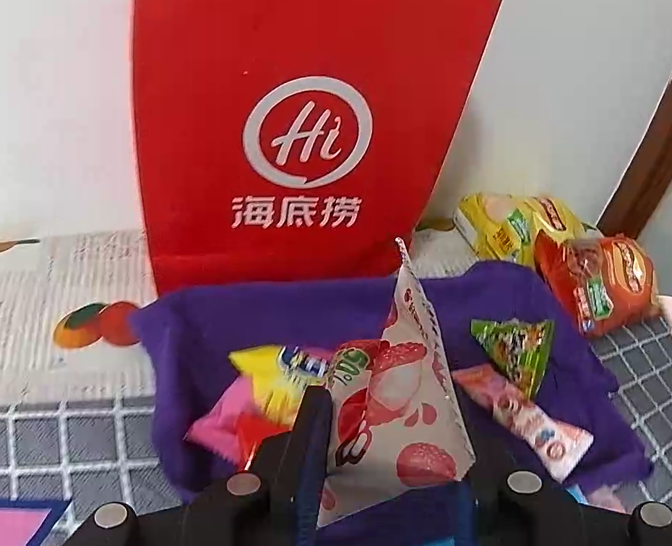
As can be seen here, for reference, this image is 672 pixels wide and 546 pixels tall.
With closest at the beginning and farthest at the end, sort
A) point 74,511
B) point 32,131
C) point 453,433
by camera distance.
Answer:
point 453,433 < point 74,511 < point 32,131

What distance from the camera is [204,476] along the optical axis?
229 mm

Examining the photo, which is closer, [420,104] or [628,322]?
[420,104]

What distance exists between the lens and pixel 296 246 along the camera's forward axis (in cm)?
35.0

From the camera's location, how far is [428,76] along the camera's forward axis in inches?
10.60

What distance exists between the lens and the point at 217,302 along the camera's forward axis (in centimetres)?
32.3

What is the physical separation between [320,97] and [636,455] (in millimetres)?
350

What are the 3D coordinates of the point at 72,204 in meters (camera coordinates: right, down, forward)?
(-0.257, -0.067, 0.373)

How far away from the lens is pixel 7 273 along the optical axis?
33.7 cm

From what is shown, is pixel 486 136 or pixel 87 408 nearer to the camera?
pixel 87 408

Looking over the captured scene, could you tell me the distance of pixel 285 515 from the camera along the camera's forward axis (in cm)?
7.0

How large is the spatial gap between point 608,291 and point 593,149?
0.266 meters

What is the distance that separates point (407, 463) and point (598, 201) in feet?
2.330

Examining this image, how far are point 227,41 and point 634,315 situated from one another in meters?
0.478

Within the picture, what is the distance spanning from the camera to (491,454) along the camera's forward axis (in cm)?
8.4

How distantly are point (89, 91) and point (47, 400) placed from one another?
246 millimetres

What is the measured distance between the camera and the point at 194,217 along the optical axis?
1.003ft

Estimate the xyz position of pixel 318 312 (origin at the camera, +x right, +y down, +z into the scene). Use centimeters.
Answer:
(-1.4, 3.1, 34.7)

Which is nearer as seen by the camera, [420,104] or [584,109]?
[420,104]

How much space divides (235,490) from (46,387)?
0.283 metres

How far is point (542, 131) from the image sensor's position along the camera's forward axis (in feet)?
1.639

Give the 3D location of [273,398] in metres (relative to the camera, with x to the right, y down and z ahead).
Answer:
(-0.036, 0.070, 0.240)

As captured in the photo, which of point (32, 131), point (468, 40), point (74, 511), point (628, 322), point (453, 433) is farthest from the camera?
point (628, 322)
